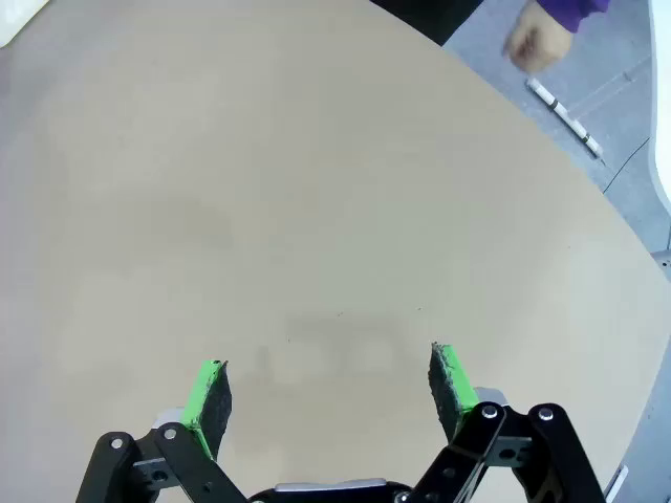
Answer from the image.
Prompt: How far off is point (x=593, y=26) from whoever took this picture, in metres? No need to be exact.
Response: 1.59

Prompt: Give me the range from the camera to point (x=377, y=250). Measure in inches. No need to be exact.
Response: 11

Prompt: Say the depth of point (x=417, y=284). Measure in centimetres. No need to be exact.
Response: 28

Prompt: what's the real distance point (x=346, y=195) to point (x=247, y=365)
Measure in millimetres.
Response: 143

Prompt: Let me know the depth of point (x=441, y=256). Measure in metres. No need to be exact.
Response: 0.29

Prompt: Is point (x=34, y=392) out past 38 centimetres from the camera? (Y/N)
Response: N.

